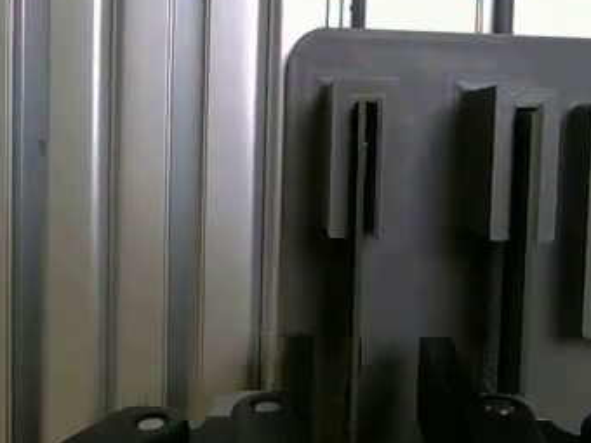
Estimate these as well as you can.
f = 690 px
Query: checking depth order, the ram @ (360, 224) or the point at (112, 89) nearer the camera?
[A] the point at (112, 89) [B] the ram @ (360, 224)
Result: B
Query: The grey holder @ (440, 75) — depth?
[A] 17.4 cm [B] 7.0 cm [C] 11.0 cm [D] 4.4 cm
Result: A
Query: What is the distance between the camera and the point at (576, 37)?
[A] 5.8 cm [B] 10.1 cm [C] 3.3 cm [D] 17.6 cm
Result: D
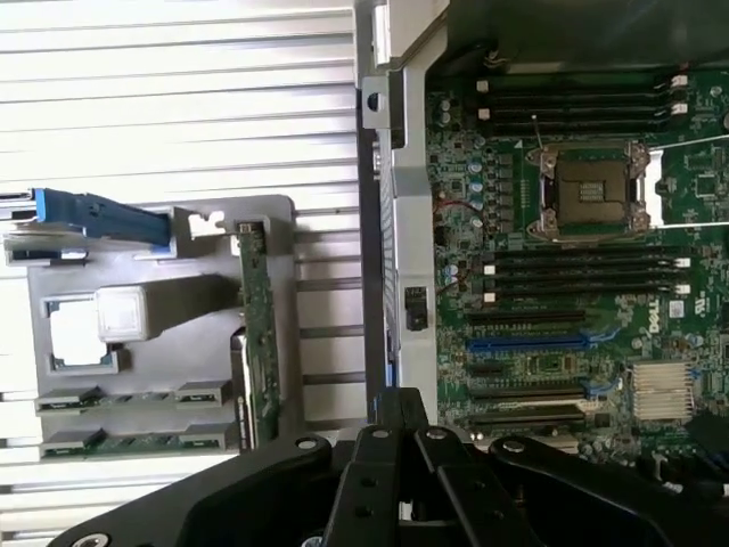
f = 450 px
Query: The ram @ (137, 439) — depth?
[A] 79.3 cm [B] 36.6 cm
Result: B
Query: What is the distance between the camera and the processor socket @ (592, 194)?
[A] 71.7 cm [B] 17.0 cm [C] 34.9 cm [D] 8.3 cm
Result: C
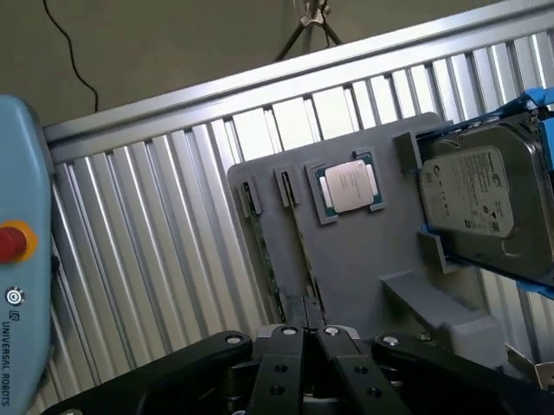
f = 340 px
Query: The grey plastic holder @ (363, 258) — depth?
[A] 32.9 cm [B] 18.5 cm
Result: A
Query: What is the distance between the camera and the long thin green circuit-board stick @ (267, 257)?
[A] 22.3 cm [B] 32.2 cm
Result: B
